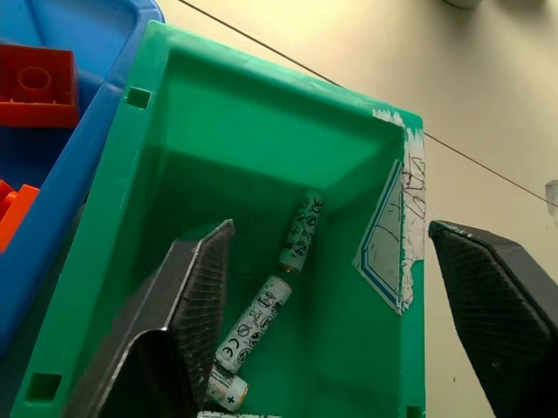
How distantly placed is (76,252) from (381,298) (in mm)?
102

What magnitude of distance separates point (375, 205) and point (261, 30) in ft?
0.54

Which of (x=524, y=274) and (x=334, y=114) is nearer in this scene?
(x=524, y=274)

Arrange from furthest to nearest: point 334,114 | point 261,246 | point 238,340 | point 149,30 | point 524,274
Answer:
point 261,246 → point 238,340 → point 334,114 → point 149,30 → point 524,274

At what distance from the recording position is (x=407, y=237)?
0.411ft

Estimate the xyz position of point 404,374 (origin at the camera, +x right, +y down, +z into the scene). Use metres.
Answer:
(0.042, 0.054, 0.110)

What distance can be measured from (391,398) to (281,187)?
0.12 meters

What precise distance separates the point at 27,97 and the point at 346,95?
0.14 m

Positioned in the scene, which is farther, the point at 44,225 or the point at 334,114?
the point at 334,114

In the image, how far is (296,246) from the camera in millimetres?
189

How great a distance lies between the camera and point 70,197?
11.1 cm

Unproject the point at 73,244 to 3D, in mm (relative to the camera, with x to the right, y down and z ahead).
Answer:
(-54, 10, 91)

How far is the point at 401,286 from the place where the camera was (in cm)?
11.9

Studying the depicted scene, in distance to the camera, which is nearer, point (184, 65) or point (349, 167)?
point (184, 65)

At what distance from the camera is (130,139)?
0.344 feet

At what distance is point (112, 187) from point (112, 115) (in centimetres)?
4.1

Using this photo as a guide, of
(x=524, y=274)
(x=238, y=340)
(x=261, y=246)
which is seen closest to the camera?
(x=524, y=274)

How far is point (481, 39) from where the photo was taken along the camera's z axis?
0.35 m

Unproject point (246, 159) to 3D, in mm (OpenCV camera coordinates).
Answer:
(-15, -26, 183)

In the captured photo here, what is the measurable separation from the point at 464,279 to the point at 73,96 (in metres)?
0.16

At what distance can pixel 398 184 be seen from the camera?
134 millimetres

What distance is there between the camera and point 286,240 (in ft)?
0.63

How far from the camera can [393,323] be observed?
0.12 m
